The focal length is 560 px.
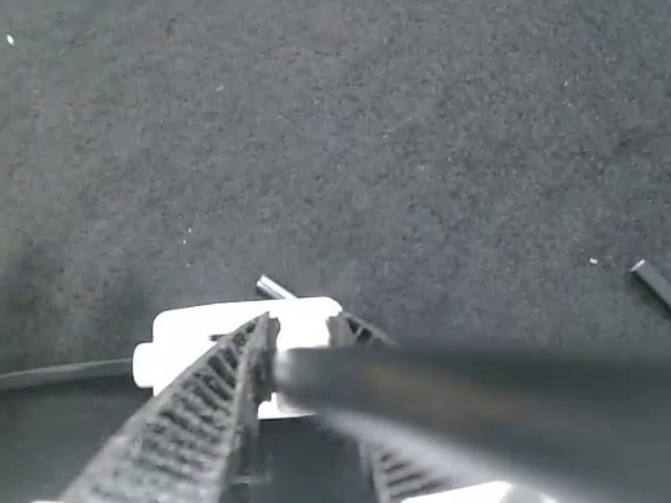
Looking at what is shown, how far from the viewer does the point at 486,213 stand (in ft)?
0.562

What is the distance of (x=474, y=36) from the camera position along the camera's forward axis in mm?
192

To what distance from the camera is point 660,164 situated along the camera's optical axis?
0.173m

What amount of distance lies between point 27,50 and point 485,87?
0.526ft

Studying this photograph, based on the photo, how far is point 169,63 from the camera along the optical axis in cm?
19.7

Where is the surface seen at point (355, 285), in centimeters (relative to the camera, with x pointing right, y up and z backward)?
(0.6, -1.0, -16.6)

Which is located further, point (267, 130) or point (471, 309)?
point (267, 130)

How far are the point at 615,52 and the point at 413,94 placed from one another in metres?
0.069

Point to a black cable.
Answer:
(30, 376)

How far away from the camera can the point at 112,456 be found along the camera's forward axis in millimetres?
87

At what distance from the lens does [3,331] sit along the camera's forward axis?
170mm

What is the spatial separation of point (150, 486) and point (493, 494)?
49 millimetres

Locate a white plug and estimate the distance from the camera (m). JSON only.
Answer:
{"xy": [191, 341], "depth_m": 0.140}

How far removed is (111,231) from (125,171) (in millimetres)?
21

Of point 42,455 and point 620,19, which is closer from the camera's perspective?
point 42,455

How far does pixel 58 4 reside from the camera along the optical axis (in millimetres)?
209

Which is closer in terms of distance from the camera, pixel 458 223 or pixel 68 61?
pixel 458 223

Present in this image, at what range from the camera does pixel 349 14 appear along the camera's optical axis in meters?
0.199

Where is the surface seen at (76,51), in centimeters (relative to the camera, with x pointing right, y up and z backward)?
(-9.1, 7.0, -20.2)
